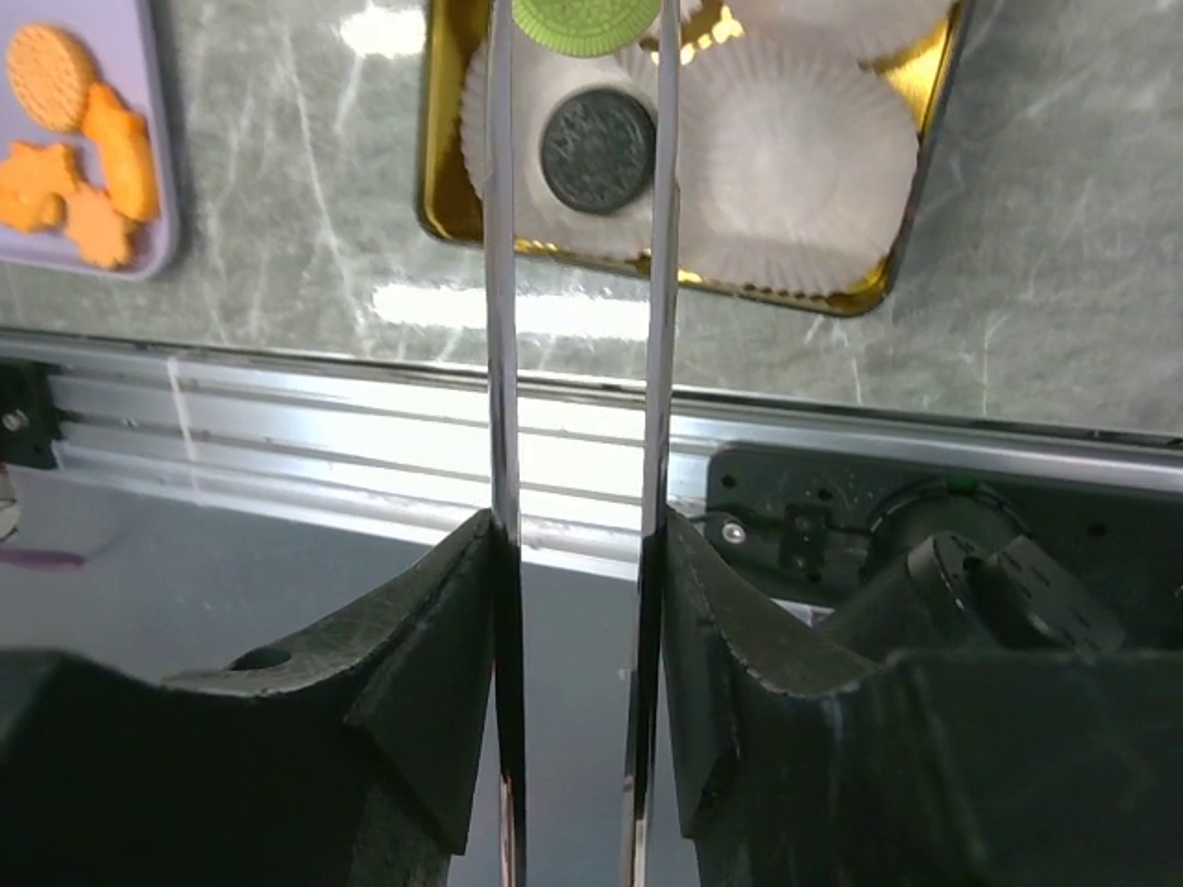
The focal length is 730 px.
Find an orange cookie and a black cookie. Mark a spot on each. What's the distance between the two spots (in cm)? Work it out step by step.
Orange cookie: pixel (113, 128), depth ≈ 34.1 cm
Black cookie: pixel (597, 148), depth ≈ 27.6 cm
Gap across the image ≈ 23.4 cm
Depth gap = 34.1 - 27.6 = 6.5 cm
Straight-line distance = sqrt(gap across the image^2 + depth gap^2) = sqrt(23.4^2 + 6.5^2) = 24.3 cm
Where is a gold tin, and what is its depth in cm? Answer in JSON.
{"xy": [440, 124], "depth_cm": 26.8}
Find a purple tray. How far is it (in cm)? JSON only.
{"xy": [137, 78], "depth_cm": 34.4}
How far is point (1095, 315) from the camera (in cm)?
25.9
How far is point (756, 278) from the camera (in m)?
0.27
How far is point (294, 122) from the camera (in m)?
0.33
